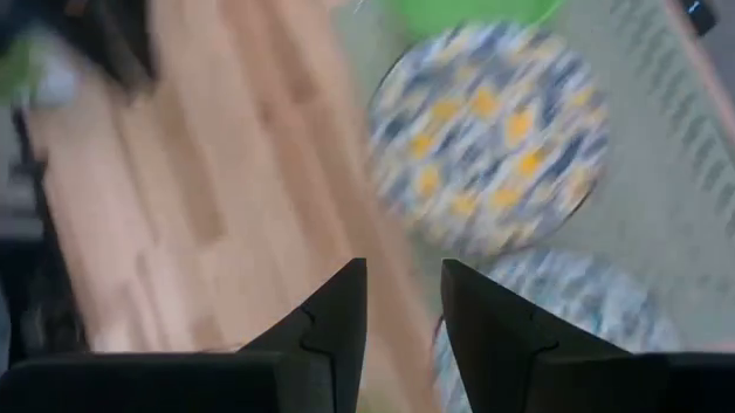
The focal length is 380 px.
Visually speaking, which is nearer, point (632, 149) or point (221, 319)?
point (632, 149)

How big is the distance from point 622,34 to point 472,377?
0.435m

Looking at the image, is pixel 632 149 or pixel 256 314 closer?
pixel 632 149

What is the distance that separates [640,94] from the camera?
0.377 m

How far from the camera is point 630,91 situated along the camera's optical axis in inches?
14.93

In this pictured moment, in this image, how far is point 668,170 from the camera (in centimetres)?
36.7

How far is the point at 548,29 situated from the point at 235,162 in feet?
1.232

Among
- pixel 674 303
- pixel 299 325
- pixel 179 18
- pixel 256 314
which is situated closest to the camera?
pixel 299 325

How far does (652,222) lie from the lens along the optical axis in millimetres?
367

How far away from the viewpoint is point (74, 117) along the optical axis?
20.09 inches

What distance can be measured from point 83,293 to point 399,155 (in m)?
0.443

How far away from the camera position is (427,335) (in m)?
0.402

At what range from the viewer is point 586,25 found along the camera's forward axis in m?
0.391

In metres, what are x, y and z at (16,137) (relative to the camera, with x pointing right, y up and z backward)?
(-0.487, 0.096, -0.526)

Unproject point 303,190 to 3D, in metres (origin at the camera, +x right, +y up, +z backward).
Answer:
(-0.073, 0.019, -0.440)

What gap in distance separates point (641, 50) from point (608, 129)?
0.085m

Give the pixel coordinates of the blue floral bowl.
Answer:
[574,288]

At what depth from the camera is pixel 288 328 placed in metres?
0.066
